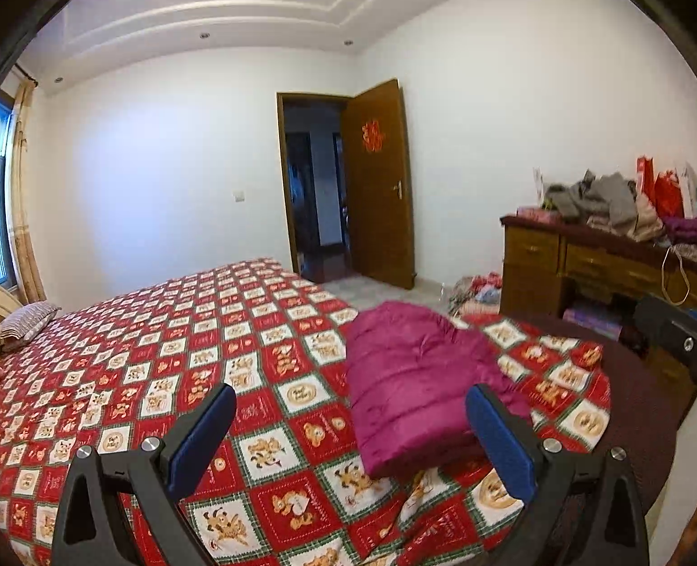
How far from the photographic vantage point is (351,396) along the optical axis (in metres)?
0.377

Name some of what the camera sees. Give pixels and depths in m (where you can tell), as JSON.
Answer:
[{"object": "red checked blanket", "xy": [175, 354], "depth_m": 0.599}, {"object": "jacket", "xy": [418, 386], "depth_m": 0.323}, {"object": "pillow", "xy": [24, 320]}]

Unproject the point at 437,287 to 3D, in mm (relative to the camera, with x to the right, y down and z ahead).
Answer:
(770, 35, 2338)

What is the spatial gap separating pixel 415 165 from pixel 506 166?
90.5cm

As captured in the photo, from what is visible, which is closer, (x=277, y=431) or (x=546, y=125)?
(x=277, y=431)

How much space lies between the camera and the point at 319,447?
1.124ft

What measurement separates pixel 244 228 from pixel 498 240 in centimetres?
211.5

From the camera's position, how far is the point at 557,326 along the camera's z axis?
0.534 metres

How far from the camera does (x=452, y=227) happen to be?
206.9 centimetres

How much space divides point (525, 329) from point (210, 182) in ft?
8.172

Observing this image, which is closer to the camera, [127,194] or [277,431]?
[277,431]

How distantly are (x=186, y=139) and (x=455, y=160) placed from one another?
2.247 meters

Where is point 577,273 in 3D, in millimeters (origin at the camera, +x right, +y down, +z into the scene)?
(944, -63, 862)

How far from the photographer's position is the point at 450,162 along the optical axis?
6.253 ft

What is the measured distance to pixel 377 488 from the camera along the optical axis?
0.288m

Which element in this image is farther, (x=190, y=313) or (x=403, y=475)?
(x=190, y=313)

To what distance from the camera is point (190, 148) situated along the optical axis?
1.954 m

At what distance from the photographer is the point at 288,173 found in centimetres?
251.4
